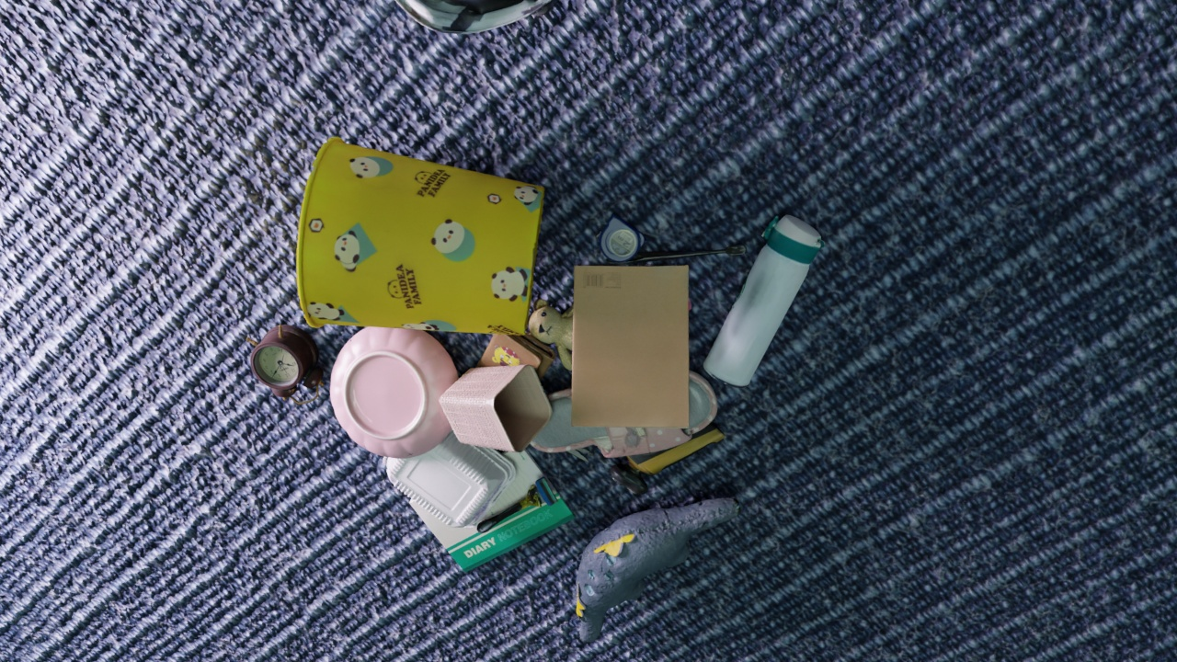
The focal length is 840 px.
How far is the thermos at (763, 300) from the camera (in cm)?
107.5
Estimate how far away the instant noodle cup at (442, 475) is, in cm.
121.8
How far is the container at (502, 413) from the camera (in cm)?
111.3
